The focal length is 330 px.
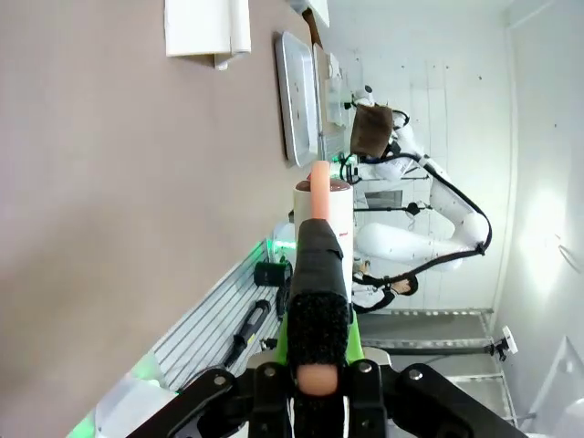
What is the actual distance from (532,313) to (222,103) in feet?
11.00

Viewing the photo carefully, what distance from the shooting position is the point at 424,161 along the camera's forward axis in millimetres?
1159

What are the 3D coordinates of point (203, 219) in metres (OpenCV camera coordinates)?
(-0.128, -0.006, 0.467)

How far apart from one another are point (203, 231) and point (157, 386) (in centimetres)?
30.8

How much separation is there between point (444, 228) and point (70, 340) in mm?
3988

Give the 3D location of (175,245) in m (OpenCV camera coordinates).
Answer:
(-0.148, 0.027, 0.402)

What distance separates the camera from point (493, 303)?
3.79 metres

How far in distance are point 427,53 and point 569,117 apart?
1870mm

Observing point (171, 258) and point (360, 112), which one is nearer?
point (171, 258)

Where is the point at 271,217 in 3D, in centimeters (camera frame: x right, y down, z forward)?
(-4.7, -1.4, 73.7)

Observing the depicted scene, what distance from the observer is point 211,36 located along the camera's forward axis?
0.37 meters

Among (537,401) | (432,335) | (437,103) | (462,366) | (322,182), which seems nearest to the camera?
(322,182)

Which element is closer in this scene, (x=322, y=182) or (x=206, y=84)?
(x=322, y=182)

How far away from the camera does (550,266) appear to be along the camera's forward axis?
2.28 metres

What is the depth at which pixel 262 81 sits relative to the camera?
66.7cm

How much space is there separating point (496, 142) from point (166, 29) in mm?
3913

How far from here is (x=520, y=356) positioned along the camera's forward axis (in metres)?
2.62

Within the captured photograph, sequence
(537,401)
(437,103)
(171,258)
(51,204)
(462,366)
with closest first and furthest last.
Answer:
(51,204), (171,258), (537,401), (462,366), (437,103)

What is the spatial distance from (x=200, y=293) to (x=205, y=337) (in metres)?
0.30

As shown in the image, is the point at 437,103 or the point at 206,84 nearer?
the point at 206,84

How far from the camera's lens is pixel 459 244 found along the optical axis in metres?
0.96

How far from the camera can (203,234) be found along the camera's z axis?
18.27 inches

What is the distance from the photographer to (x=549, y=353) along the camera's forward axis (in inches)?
80.63
